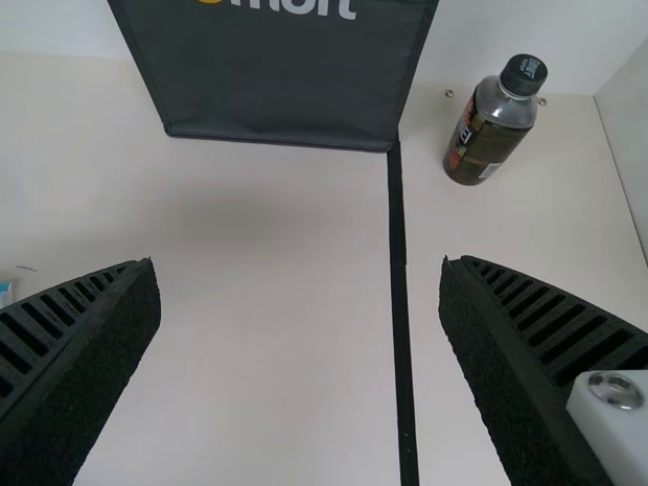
Along the viewing direction, how far away is the pack at (3, 295)?
=> 0.430m.
closer to camera: pixel (519, 252) or pixel (443, 396)?
=> Pixel (443, 396).
I need to know if pixel (52, 329) is closer than 0.2m to the camera.
=> Yes.
Using depth, how far is pixel (443, 396) from the pack at (3, 295)?
=> 0.468m.
How far off is pixel (271, 108) from whoever took this picture?
=> 0.489m.
Guess how far pixel (283, 218) is from the lens.
=> 0.490m.
